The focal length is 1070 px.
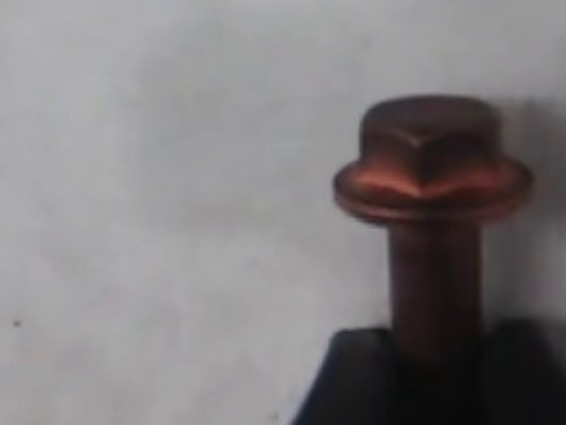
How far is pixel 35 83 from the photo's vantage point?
131 millimetres

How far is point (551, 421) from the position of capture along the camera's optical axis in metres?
0.095

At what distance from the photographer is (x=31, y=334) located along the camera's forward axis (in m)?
0.138

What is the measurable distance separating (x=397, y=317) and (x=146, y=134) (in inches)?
1.49

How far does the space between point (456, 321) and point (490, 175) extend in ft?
0.052

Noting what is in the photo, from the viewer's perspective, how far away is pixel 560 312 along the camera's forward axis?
11.4cm

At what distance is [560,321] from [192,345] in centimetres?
4.3

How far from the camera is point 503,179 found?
0.099 metres

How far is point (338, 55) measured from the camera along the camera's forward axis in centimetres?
11.7

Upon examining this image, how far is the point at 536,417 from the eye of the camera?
9.6 centimetres

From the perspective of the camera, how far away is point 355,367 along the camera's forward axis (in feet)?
0.355

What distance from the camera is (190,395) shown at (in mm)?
132

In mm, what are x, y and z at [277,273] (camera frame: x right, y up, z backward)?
(-1, -7, -125)

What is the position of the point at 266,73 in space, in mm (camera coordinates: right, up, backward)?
(-2, 15, -120)

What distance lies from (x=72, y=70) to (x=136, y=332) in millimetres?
31

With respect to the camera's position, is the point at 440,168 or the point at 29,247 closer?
the point at 440,168

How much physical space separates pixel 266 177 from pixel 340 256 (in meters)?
0.012

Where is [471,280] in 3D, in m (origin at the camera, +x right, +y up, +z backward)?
(0.018, -0.007, -0.106)

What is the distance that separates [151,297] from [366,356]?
0.103 feet
